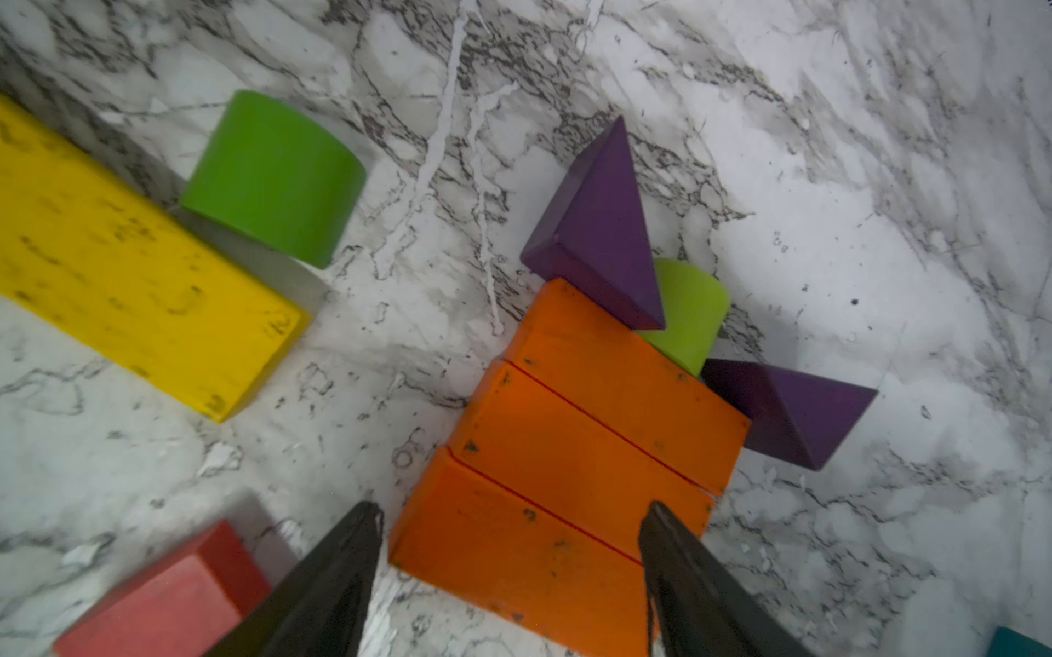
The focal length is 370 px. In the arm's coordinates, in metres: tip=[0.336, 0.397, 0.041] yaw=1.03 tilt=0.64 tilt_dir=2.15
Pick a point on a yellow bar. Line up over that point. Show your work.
Yellow bar: pixel (104, 265)
Spot straight below the gripper: (505, 514)
Gap right in the picture ≈ -0.092 m
Gap up in the picture ≈ 0.059 m
Picture right, in the arm's axes = (cos(yaw), sin(yaw)) = (cos(1.03), sin(1.03)) = (0.515, 0.857)
Picture up, in the arm's axes = (-sin(yaw), cos(yaw)) = (-0.857, 0.515)
Move = gap right × picture right + gap up × picture up = -0.092 × (0.515, 0.857) + 0.059 × (-0.857, 0.515) = (-0.098, -0.048) m
New position = tip + move = (0.336, 0.397) + (-0.098, -0.048) = (0.238, 0.349) m
Distance to move = √((-0.098)² + (-0.048)²) = 0.109 m
Lined up before moving (within 0.02 m)? 0.109 ≥ 0.02, so no
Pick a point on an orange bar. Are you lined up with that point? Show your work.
Orange bar: pixel (571, 345)
Spot straight below the gripper: (505, 514)
Gap right in the picture ≈ 0.019 m
Gap up in the picture ≈ 0.045 m
Picture right, in the arm's axes = (cos(yaw), sin(yaw)) = (cos(1.03), sin(1.03)) = (0.515, 0.857)
Picture up, in the arm's axes = (-sin(yaw), cos(yaw)) = (-0.857, 0.515)
Move = gap right × picture right + gap up × picture up = 0.019 × (0.515, 0.857) + 0.045 × (-0.857, 0.515) = (-0.029, 0.039) m
New position = tip + move = (0.336, 0.397) + (-0.029, 0.039) = (0.307, 0.436) m
Distance to move = √((-0.029)² + 0.039²) = 0.049 m
Lined up (within 0.02 m)? 0.049 ≥ 0.02, so no
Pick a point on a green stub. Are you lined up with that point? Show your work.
Green stub: pixel (279, 181)
Spot straight below the gripper: (505, 514)
Gap right in the picture ≈ -0.060 m
Gap up in the picture ≈ 0.081 m
Picture right, in the arm's axes = (cos(yaw), sin(yaw)) = (cos(1.03), sin(1.03)) = (0.515, 0.857)
Picture up, in the arm's axes = (-sin(yaw), cos(yaw)) = (-0.857, 0.515)
Move = gap right × picture right + gap up × picture up = -0.060 × (0.515, 0.857) + 0.081 × (-0.857, 0.515) = (-0.100, -0.010) m
New position = tip + move = (0.336, 0.397) + (-0.100, -0.010) = (0.236, 0.387) m
Distance to move = √((-0.100)² + (-0.010)²) = 0.100 m
Lined up (within 0.02 m)? 0.100 ≥ 0.02, so no
